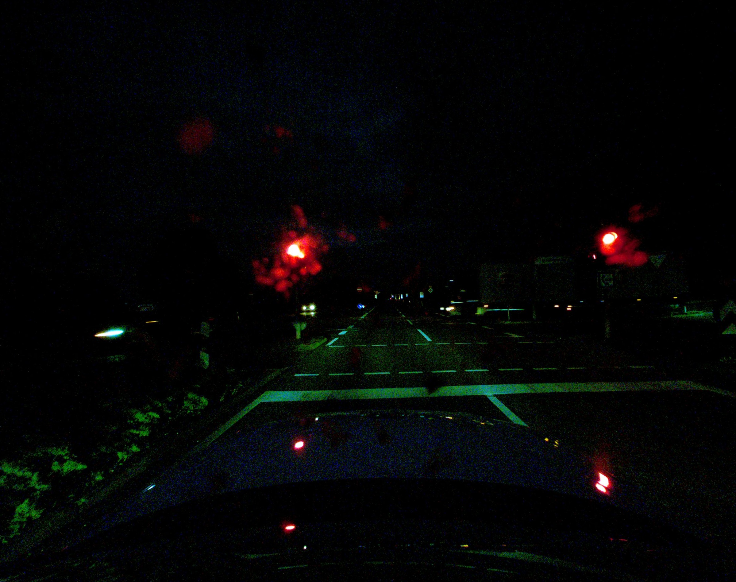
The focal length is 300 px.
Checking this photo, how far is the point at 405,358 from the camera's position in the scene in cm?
751

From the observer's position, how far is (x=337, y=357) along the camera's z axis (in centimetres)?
780

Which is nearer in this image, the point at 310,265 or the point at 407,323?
the point at 310,265

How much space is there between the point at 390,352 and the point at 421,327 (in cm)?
753

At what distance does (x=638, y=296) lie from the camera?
21.8 meters

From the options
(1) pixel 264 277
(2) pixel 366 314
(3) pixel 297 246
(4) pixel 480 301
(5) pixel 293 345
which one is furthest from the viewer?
(1) pixel 264 277

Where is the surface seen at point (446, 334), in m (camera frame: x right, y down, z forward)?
(3.28, 1.79, 12.20)

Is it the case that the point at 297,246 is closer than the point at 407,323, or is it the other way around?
the point at 297,246

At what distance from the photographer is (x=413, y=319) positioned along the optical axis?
21.6m

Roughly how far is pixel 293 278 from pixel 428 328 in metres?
7.41

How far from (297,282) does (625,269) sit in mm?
24357

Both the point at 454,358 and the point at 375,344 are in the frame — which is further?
the point at 375,344

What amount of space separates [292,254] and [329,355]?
4.13 metres

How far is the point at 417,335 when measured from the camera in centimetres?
1205

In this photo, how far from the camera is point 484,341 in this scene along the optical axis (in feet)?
32.9

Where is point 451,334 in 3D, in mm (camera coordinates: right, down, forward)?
(3436, 1778, 12141)

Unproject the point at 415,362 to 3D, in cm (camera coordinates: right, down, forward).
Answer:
(112, 167, 693)

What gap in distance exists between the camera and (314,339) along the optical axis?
35.2 feet

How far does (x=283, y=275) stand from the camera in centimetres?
1096

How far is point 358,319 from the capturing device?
22.7m

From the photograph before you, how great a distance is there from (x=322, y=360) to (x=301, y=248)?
505cm

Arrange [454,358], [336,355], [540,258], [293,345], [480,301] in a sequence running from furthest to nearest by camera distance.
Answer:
[480,301], [540,258], [293,345], [336,355], [454,358]

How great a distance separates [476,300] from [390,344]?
1360 centimetres
